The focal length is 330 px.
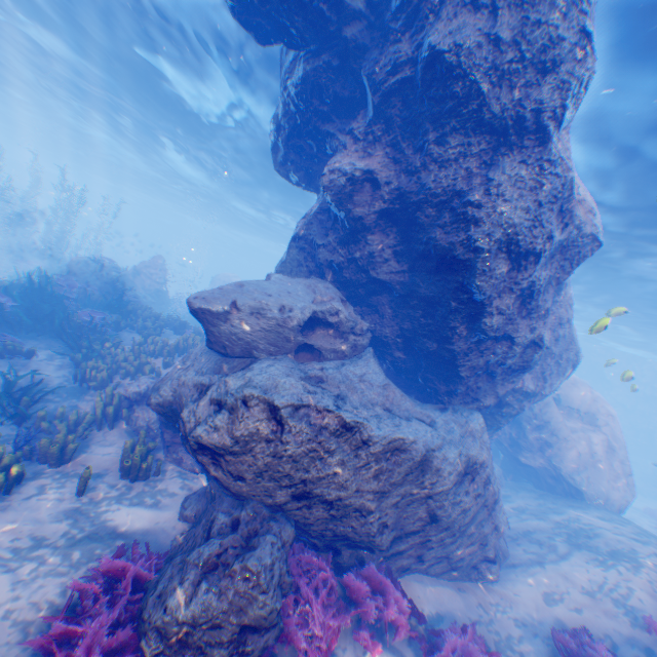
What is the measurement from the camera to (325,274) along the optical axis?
346 inches

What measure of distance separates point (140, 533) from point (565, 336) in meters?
12.3

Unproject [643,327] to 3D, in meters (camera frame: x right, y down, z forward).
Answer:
(24.38, -0.04, 25.45)

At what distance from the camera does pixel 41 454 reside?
6.57 meters

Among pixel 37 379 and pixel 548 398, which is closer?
pixel 37 379

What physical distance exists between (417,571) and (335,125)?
33.9ft

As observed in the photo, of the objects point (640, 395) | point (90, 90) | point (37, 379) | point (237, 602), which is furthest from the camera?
point (640, 395)

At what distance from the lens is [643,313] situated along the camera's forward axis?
22.6 m

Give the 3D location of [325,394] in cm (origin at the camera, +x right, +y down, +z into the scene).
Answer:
(-5, 121, 600)

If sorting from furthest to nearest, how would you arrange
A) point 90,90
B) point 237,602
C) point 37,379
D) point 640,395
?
1. point 640,395
2. point 90,90
3. point 37,379
4. point 237,602

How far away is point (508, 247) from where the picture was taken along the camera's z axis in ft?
19.8

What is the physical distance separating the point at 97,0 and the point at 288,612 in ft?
64.7

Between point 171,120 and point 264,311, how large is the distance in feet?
64.5

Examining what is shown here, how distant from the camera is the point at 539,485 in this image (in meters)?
13.8

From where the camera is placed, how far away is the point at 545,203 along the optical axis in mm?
6027

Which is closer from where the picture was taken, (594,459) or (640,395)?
(594,459)

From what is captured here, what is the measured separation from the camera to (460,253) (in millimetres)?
6281

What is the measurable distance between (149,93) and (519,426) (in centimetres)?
2480

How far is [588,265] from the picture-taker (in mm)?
18516

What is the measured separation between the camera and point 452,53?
5531 millimetres

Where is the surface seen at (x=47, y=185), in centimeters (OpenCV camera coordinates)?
(-4434, -2261, 5188)

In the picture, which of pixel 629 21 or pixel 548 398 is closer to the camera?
pixel 629 21

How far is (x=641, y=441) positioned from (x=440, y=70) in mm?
42775
